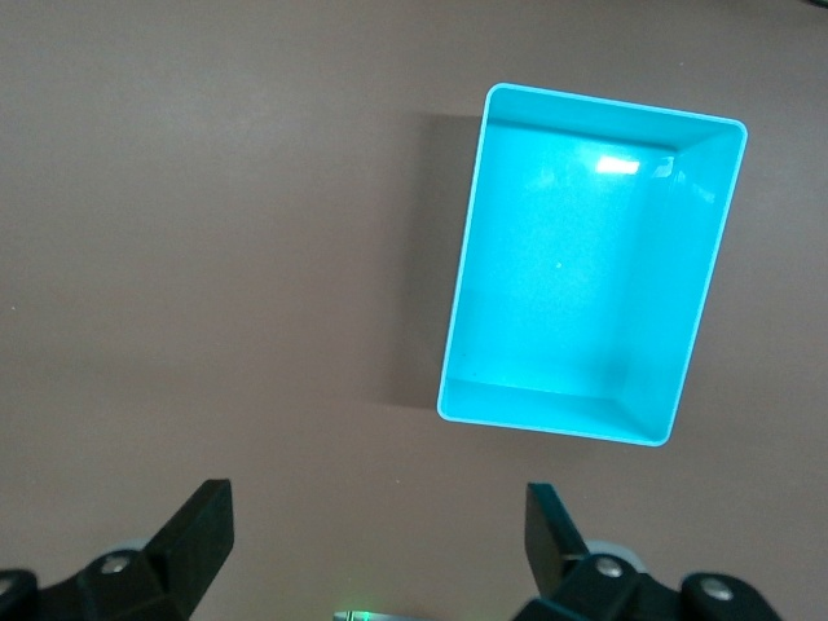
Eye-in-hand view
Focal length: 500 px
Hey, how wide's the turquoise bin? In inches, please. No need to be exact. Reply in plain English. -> Looks like 10 inches.
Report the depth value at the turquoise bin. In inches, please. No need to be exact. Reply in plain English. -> Roughly 22 inches.
